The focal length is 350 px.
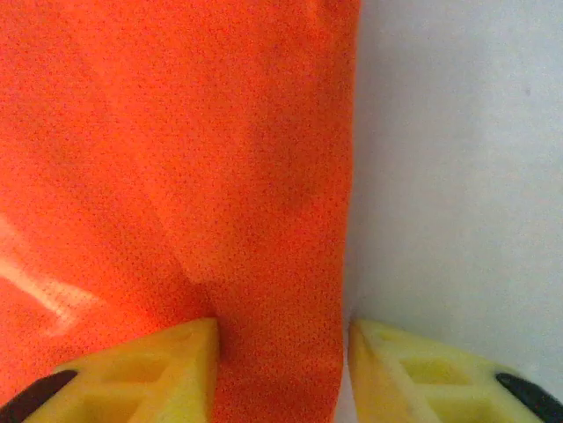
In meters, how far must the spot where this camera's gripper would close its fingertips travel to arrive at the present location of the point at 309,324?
0.010

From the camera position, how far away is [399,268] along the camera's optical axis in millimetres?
83

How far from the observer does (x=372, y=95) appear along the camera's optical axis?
74 mm

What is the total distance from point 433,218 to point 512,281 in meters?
0.022

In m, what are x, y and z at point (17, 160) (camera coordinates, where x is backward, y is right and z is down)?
(-0.085, -0.065, -0.013)

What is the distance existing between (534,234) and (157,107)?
3.53 inches

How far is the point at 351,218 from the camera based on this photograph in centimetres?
8.3

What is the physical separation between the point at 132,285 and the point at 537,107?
0.322 feet

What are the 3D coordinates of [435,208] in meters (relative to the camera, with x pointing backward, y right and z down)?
(-0.077, 0.034, -0.001)

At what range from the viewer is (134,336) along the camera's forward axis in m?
0.091

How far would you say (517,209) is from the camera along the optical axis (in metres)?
0.071

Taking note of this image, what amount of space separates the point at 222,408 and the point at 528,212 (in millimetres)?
89

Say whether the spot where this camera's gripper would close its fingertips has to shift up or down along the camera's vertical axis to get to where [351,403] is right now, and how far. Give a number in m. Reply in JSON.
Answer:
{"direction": "down", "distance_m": 0.021}

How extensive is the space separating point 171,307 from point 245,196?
0.118 ft

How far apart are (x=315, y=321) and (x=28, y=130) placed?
8.6 centimetres

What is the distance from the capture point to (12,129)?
8.5 centimetres

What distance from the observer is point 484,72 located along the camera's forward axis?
0.218 ft

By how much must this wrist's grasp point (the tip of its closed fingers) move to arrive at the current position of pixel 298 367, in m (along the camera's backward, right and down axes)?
(0.005, 0.004, 0.007)

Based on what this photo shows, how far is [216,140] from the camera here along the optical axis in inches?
3.19

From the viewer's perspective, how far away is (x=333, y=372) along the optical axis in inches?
3.57

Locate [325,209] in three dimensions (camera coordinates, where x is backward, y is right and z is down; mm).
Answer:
(-82, 11, -1)

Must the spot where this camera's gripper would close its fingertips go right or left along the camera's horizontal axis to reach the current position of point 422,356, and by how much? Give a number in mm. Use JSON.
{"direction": "right", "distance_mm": 28}
